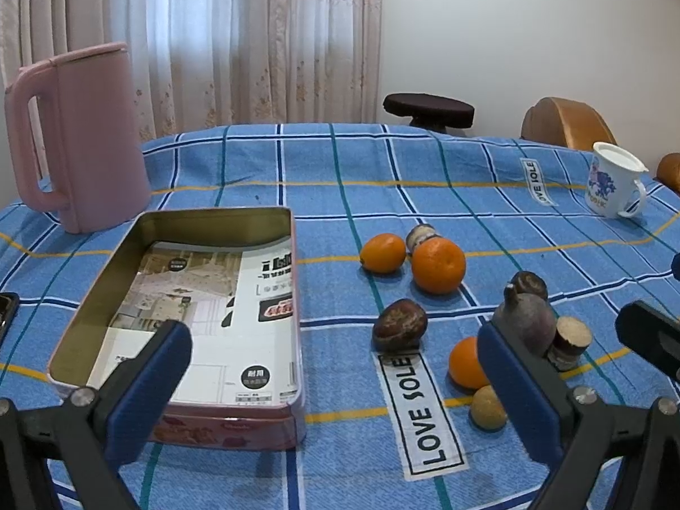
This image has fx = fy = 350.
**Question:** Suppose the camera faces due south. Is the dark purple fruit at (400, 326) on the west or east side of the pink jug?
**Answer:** west

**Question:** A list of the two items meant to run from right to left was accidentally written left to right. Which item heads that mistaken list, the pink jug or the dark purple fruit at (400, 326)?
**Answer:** the pink jug

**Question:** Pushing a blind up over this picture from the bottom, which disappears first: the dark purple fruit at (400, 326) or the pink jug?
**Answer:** the dark purple fruit

